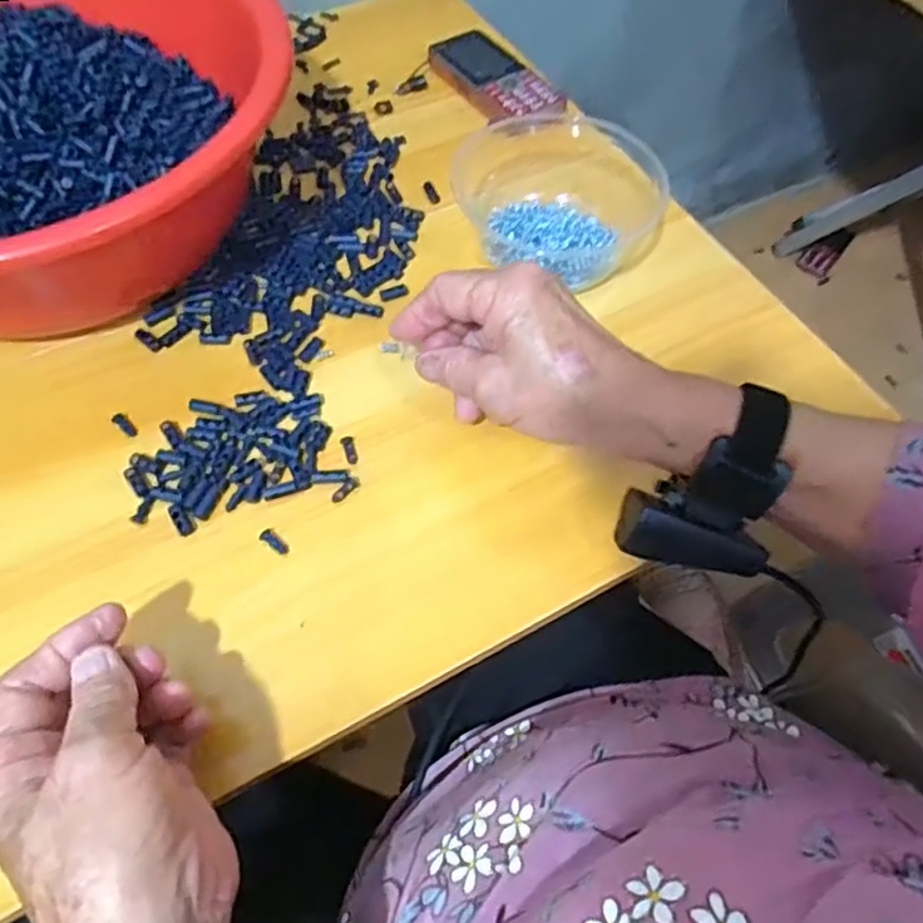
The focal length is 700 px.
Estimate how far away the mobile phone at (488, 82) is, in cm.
58.8
